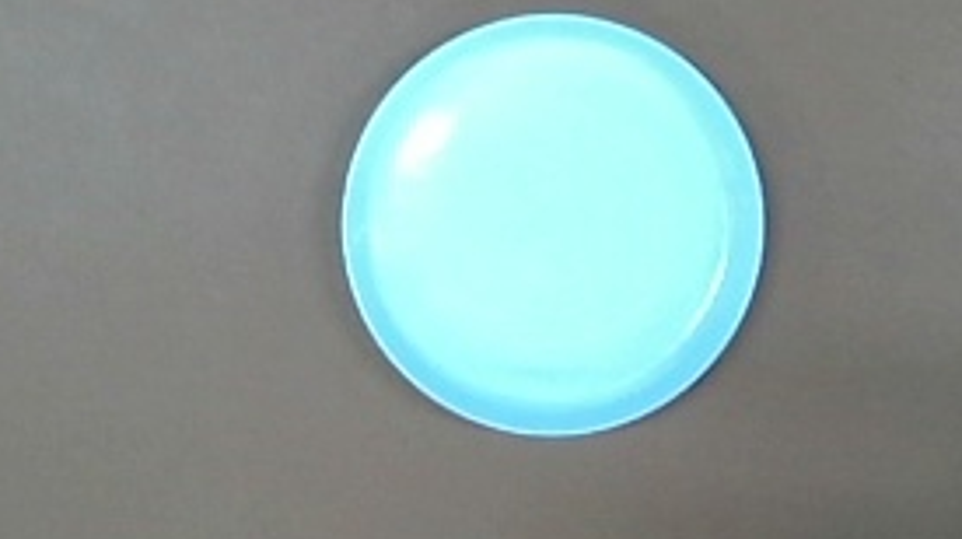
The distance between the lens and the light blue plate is 0.608 m.
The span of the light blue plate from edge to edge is 0.186 m.
